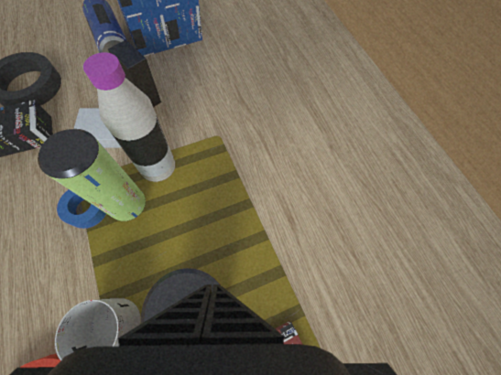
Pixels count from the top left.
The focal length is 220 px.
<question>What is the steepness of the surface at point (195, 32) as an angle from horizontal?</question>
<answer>90°</answer>
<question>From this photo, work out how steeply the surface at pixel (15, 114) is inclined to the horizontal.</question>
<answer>0°</answer>
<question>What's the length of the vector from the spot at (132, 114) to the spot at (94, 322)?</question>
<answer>9.6 inches</answer>
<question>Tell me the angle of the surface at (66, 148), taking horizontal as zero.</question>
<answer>0°</answer>
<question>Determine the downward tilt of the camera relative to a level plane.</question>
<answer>64°</answer>
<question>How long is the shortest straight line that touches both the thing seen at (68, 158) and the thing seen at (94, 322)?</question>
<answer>4.0 inches</answer>
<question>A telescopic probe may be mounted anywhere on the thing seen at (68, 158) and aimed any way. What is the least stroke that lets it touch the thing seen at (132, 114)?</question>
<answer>0.8 inches</answer>
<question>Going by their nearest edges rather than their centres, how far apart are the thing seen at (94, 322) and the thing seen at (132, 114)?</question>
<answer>6.5 inches</answer>
